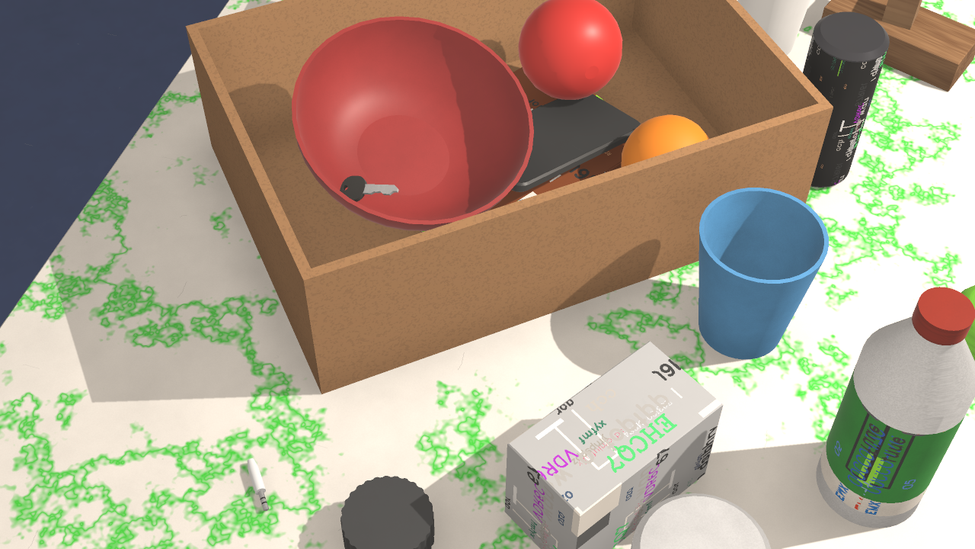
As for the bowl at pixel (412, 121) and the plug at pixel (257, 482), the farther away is the bowl.
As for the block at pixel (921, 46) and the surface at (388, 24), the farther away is the block at pixel (921, 46).
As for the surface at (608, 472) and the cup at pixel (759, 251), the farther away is the cup at pixel (759, 251).
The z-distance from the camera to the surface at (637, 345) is 35.2 inches.
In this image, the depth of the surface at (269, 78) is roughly 38.7 inches.
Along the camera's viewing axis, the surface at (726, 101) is 39.3 inches out.
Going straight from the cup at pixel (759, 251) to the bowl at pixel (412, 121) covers 10.5 inches.
